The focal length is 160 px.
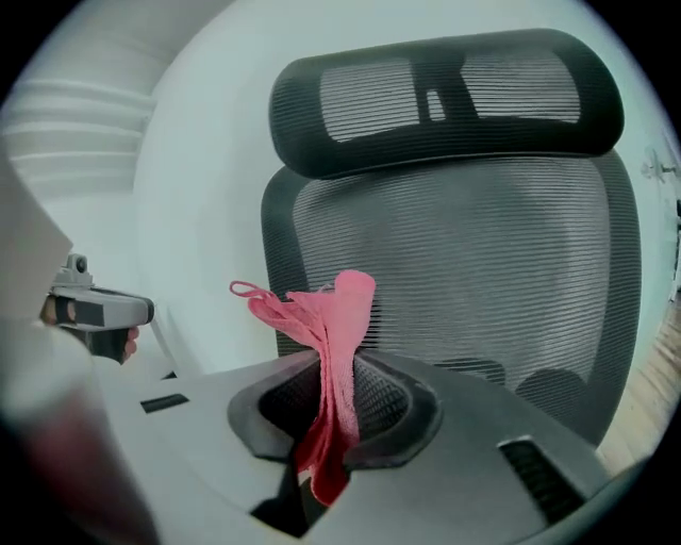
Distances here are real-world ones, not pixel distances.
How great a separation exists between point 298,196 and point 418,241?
0.164 metres

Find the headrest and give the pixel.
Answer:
[446, 97]

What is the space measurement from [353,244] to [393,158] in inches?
3.65

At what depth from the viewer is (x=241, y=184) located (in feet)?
0.972

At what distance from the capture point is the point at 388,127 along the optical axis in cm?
11.0

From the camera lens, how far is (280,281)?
0.198m

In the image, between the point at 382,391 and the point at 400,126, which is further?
the point at 400,126

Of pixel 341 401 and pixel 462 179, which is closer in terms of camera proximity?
pixel 341 401

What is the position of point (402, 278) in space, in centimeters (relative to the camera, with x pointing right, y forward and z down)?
(5.5, 13.7, 0.8)

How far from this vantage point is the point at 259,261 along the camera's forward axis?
0.312m

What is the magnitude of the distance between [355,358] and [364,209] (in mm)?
134

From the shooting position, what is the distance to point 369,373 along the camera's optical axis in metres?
0.077

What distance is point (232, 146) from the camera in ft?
0.930

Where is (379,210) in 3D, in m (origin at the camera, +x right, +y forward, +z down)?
(0.038, 0.149, -0.058)

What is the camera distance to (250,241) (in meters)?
0.313

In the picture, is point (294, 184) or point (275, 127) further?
point (294, 184)

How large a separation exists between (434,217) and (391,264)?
0.058 meters

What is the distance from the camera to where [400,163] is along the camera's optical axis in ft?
0.436

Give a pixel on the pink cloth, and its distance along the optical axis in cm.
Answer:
[325,320], 10.2 cm
